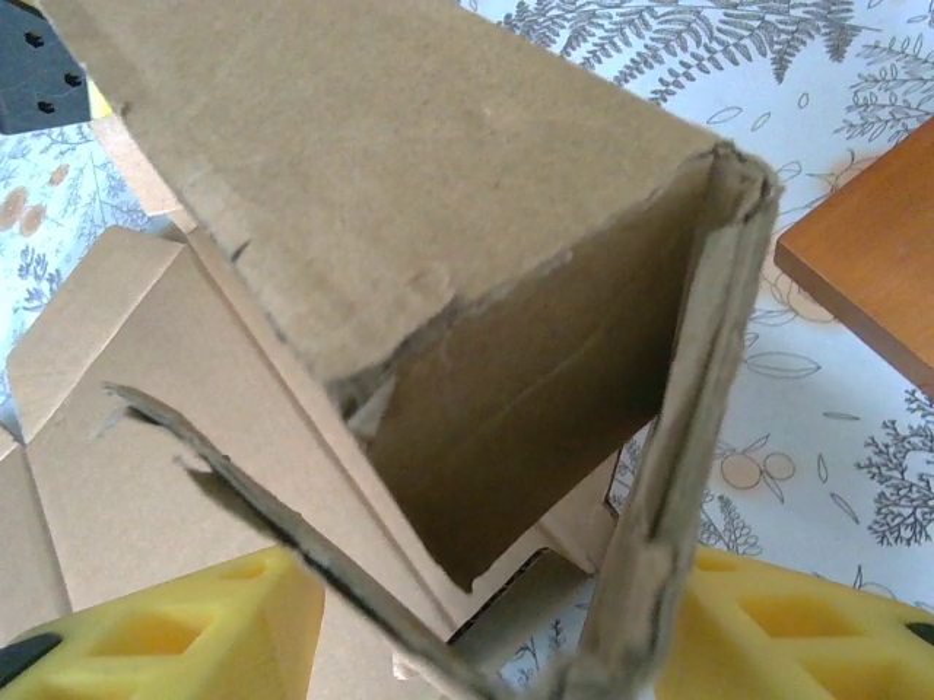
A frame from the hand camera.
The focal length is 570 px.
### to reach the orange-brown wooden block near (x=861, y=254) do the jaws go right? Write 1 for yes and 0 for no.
1

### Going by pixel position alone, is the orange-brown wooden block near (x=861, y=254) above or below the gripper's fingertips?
In the image, the orange-brown wooden block near (x=861, y=254) is above the gripper's fingertips.

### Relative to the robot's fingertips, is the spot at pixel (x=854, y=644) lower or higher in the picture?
The spot at pixel (x=854, y=644) is lower in the picture.

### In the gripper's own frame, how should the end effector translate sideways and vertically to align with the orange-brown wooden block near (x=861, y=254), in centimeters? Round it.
Move 11 cm to the right and 3 cm up.

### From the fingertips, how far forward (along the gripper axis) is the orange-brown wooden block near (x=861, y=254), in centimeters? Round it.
Something like 9 cm.

